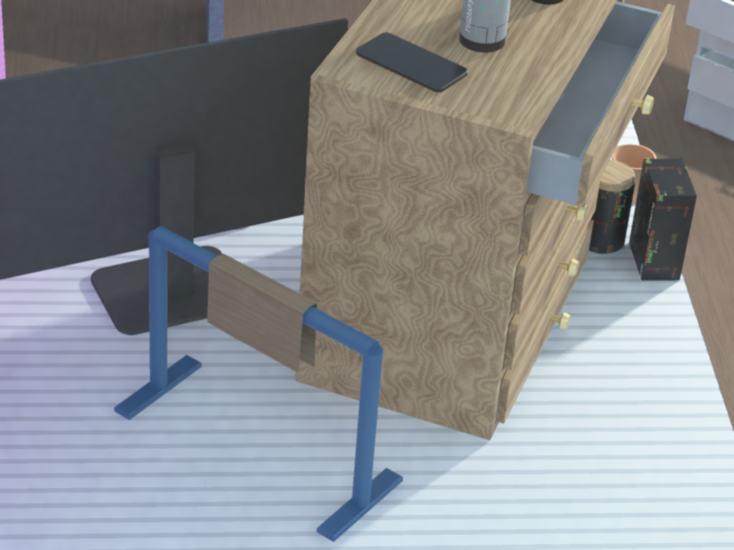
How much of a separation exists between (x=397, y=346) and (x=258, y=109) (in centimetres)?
42.7

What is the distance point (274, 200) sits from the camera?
3118 millimetres

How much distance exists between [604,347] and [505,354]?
310mm

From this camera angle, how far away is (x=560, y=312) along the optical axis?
10.265ft

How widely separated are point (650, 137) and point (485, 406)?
223.5cm

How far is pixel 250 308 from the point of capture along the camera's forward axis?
2.704 metres

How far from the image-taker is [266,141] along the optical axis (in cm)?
304.2

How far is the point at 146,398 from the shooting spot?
292.3 centimetres

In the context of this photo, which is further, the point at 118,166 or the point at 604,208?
the point at 604,208

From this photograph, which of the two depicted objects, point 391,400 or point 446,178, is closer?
point 446,178

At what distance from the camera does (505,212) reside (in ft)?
8.764

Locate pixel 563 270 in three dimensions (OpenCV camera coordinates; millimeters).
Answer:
(305, -7, 3083)

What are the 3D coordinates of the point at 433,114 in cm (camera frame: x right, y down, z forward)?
(8.8, -21.2, 262.4)

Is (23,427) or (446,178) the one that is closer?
(446,178)

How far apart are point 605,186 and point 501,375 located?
490 mm

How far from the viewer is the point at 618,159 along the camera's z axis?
3.414 m

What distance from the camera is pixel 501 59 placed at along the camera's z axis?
2739mm
